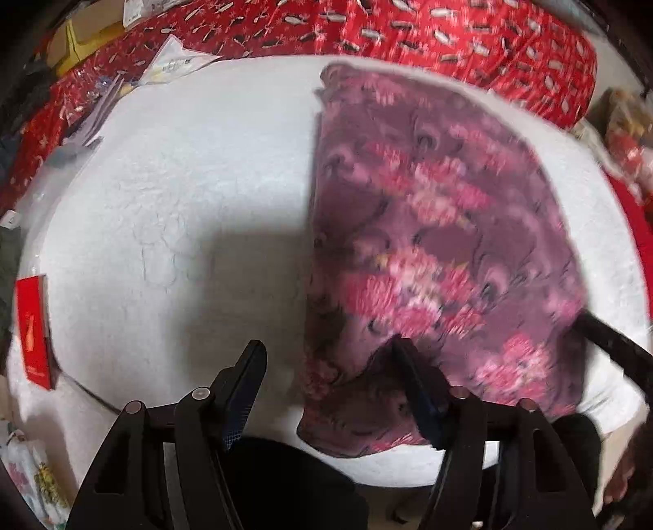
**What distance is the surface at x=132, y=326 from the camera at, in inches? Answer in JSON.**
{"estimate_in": 7.1}

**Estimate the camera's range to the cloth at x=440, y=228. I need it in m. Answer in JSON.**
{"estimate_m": 0.155}

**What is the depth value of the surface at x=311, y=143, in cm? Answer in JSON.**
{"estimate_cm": 23.3}

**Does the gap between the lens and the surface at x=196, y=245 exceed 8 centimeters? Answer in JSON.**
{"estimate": true}

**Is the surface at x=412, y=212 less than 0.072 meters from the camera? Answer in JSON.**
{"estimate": false}

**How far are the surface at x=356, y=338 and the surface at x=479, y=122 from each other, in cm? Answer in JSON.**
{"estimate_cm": 25.3}

